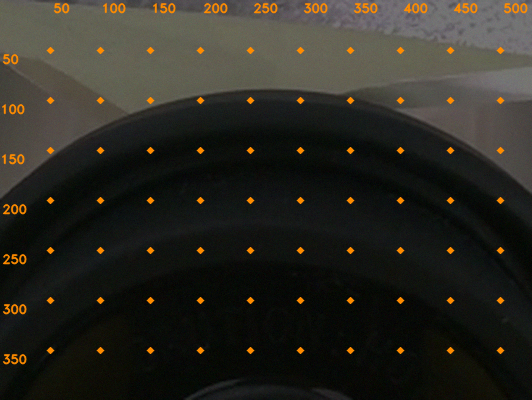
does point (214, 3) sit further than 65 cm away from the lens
no

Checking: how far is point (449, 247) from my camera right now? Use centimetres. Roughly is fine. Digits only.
8

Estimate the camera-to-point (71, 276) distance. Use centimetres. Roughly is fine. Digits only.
7

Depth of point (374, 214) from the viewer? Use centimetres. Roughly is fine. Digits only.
8

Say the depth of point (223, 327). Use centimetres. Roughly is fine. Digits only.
8

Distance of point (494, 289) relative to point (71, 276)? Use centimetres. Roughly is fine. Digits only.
4

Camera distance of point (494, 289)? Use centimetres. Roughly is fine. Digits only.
8

